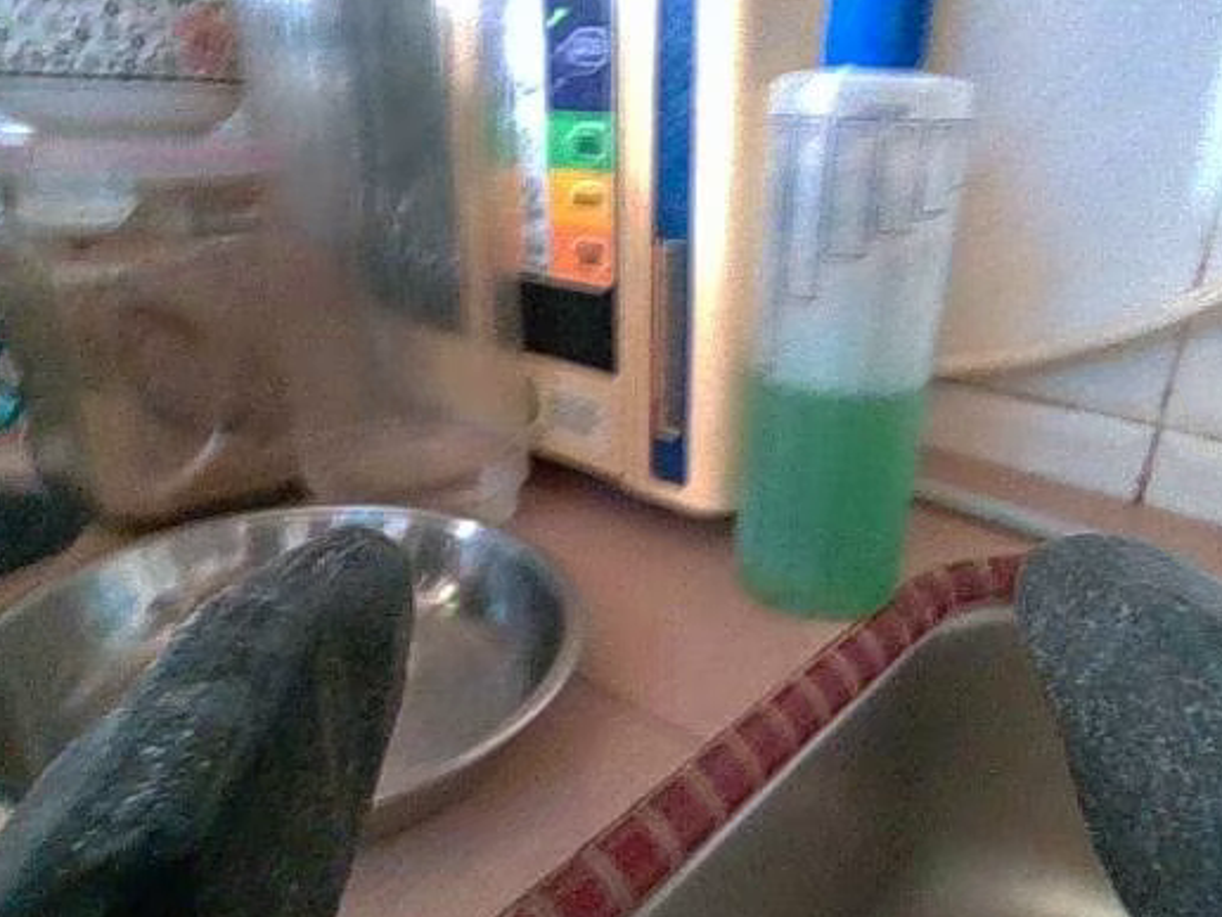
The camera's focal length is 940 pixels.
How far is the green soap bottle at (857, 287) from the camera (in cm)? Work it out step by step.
Actual span ≈ 5.4 cm
Endpoints: (762, 280), (944, 295)
Apparent span = √((944 - 762)² + (295 - 280)²) = 183 px
Depth = focal length × actual span / apparent span = 940 × 5.4 / 183 = 27.7 cm
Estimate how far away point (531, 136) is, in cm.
33.4
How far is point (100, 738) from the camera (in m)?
0.062
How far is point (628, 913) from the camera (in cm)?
21.7
